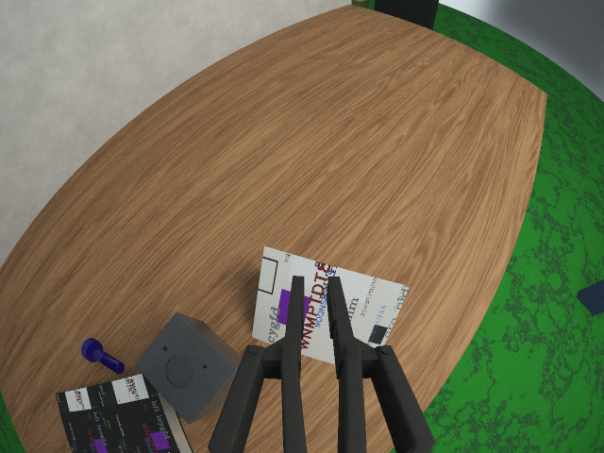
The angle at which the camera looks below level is 63 degrees.
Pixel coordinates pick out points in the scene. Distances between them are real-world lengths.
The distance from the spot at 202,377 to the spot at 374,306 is 0.197 metres.
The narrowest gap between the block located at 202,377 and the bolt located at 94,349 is 0.070 metres.
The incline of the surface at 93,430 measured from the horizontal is 0 degrees.
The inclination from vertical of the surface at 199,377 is 90 degrees.
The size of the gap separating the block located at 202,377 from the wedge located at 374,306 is 0.029 metres.
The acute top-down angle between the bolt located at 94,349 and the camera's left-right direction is 13 degrees.
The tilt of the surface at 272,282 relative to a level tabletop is 43 degrees.
